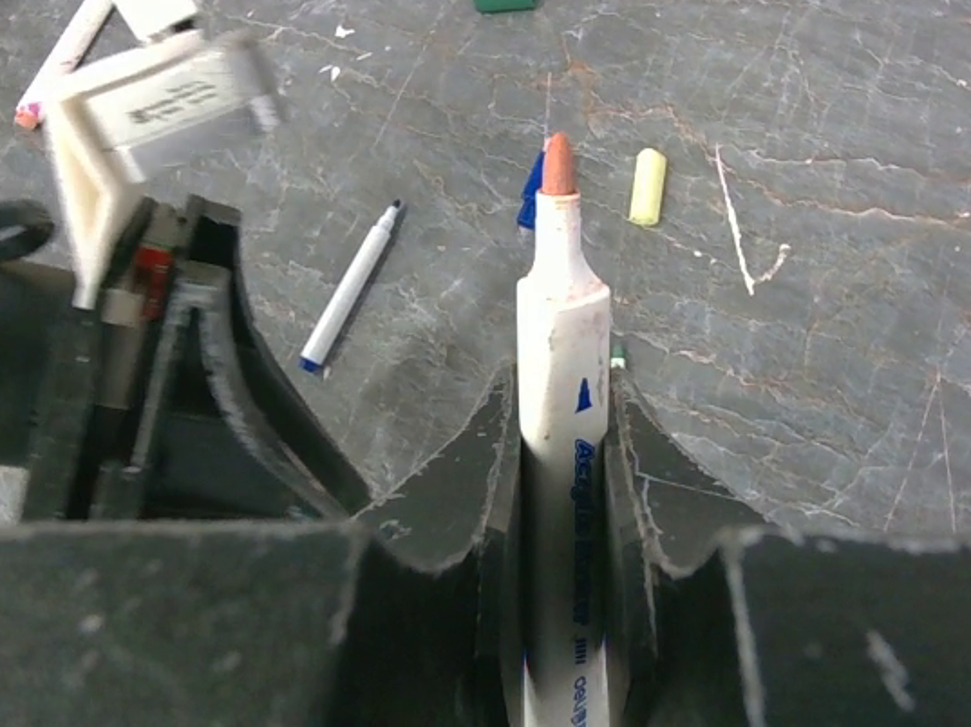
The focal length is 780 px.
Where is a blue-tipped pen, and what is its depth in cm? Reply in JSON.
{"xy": [353, 288], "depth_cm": 34.9}
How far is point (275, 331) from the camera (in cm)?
35.9
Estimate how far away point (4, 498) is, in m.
0.37
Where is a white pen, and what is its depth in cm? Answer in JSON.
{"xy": [563, 333], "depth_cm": 10.3}
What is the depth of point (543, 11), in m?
0.38
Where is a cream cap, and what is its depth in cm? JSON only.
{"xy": [648, 187], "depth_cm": 32.9}
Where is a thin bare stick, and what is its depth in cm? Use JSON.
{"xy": [735, 223], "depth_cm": 32.2}
